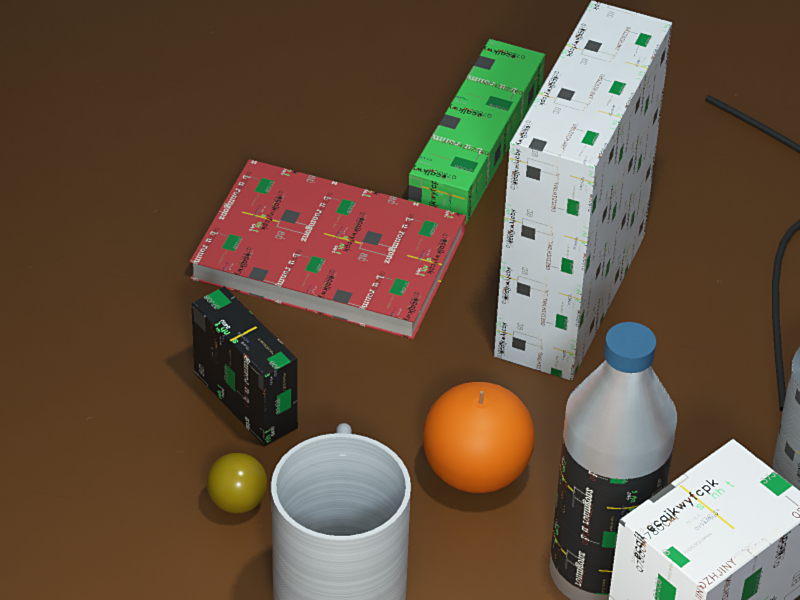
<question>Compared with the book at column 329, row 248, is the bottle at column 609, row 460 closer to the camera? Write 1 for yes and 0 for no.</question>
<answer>1</answer>
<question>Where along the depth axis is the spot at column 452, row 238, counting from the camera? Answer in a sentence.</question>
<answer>From the viewpoint of this photo, the spot at column 452, row 238 is 1.90 metres away.</answer>
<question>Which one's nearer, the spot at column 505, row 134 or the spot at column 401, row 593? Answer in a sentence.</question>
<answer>When the spot at column 505, row 134 and the spot at column 401, row 593 are compared by distance to the camera, the closer is the spot at column 401, row 593.</answer>
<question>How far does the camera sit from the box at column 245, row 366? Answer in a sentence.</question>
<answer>From the viewpoint of this photo, the box at column 245, row 366 is 1.74 metres away.</answer>
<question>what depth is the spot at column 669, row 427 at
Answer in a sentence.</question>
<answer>Seen from the camera, the spot at column 669, row 427 lies at a depth of 1.59 metres.</answer>
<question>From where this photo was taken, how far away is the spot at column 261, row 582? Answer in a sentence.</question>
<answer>The photo places the spot at column 261, row 582 at a depth of 1.69 metres.</answer>
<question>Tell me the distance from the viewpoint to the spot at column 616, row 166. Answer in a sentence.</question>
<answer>Looking through the camera, the spot at column 616, row 166 is about 1.74 metres away.</answer>
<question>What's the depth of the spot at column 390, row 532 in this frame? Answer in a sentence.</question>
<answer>The distance between the lens and the spot at column 390, row 532 is 1.60 metres.</answer>
